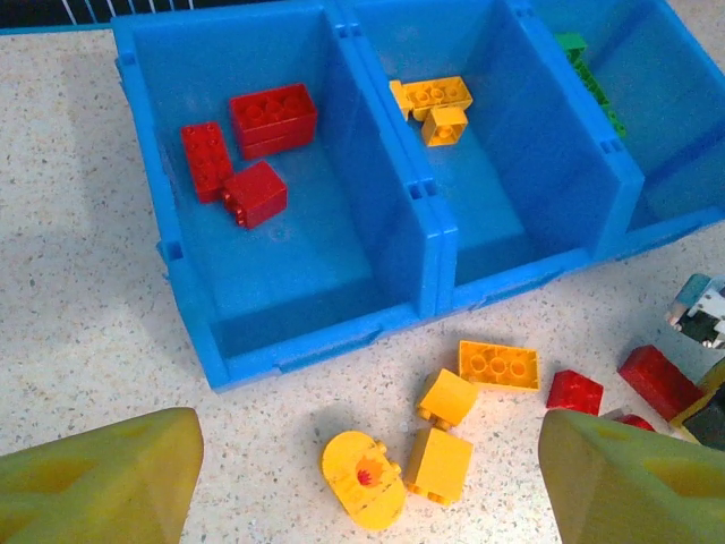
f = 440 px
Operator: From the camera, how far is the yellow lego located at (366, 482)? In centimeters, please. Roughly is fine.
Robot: Looks like 28 cm.
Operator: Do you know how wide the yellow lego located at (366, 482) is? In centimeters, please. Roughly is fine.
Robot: I'd put it at 4 cm.
